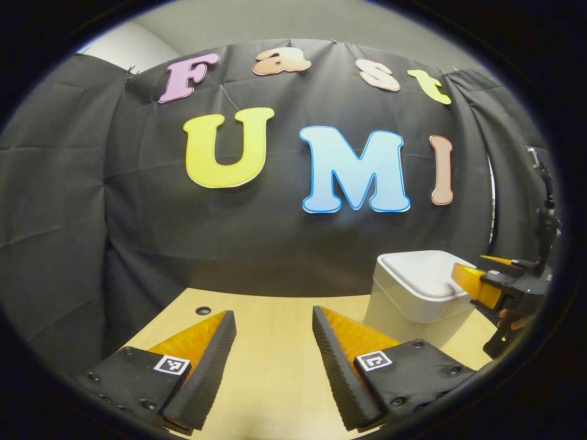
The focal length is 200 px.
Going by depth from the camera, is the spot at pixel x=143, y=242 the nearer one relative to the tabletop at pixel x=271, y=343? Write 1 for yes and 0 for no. 0
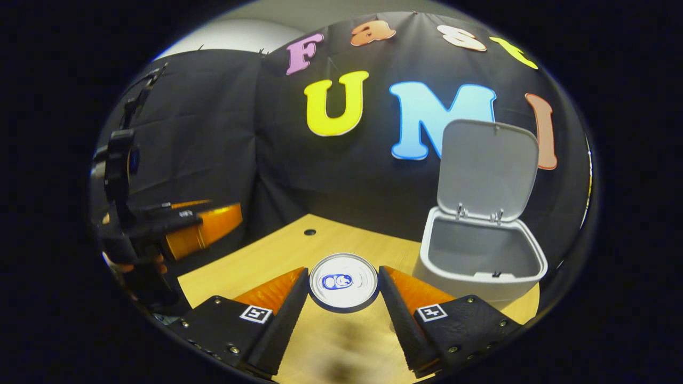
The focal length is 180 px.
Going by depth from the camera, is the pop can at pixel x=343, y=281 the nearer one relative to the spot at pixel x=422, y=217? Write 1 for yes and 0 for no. 1
